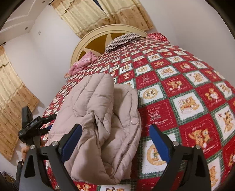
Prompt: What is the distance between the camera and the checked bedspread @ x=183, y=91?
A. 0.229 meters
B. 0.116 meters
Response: A

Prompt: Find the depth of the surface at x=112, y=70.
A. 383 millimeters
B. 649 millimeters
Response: B

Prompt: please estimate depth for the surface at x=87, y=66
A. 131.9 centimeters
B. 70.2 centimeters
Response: A

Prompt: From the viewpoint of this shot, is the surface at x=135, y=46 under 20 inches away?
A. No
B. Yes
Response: A

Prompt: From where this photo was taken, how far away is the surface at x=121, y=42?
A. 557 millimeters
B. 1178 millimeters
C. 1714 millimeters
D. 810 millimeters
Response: B

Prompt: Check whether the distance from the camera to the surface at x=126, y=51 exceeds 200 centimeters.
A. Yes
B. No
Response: B

